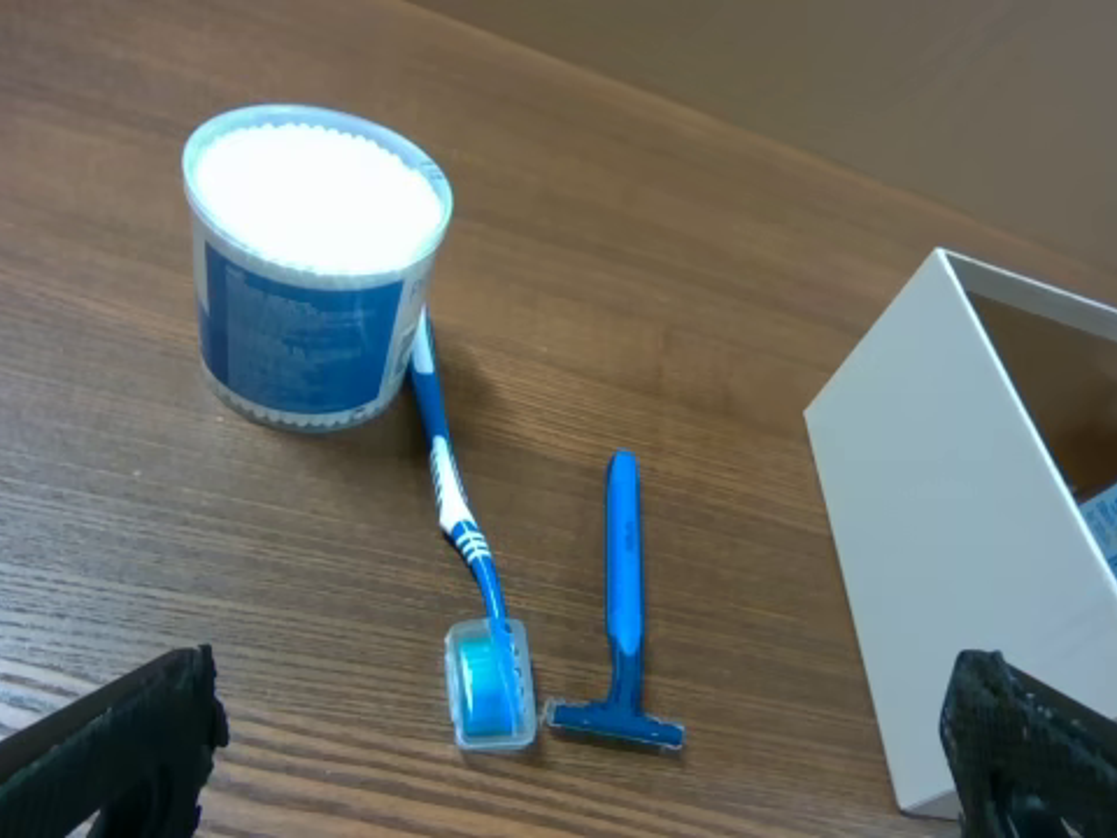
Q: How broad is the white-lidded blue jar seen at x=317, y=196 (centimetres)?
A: 6.9 centimeters
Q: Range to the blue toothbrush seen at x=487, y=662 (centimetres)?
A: 22.7 centimeters
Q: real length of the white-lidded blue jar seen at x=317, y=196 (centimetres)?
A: 10.8 centimeters
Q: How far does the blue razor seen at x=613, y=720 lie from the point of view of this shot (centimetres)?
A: 22.9 centimeters
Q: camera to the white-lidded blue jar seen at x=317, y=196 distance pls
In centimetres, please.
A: 23.2 centimeters
